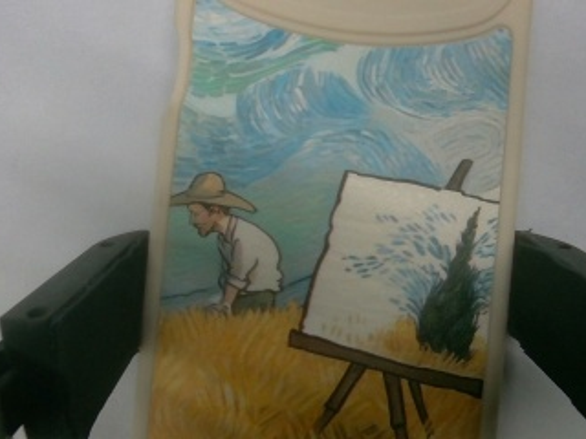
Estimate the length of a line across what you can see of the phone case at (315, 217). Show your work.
Real span ≈ 6.9 cm
Opposite edges: (159, 206), (513, 231)
Span in pixels = √((513 − 159)² + (231 − 206)²) = 355 px
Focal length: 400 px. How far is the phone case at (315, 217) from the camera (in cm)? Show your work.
Distance from the camera = focal length × real span ÷ span in pixels = 400 × 6.9 ÷ 355 = 7.8 cm
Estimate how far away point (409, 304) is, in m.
0.08
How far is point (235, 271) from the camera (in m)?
0.07
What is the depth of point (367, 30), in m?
0.08
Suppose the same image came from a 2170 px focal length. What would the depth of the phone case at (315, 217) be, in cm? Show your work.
Distance from the camera = focal length × real span ÷ span in pixels = 2170 × 6.9 ÷ 355 = 42.2 cm
